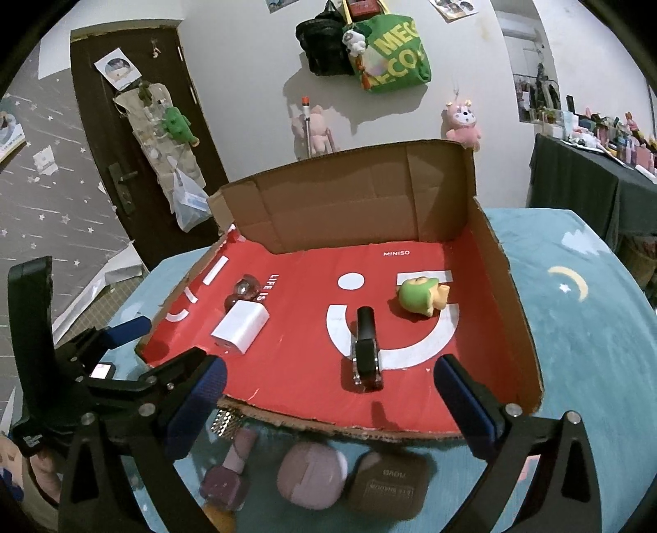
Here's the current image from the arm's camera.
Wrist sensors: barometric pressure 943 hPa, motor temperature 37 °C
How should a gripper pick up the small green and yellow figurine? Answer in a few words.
Grip its sides gently
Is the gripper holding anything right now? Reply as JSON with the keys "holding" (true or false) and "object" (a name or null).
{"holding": false, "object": null}
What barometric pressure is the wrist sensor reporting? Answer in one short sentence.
The barometric pressure is 943 hPa.
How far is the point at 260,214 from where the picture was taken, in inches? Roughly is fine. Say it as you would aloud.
Fourteen inches.
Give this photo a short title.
Small Items In and Around a Cardboard Box
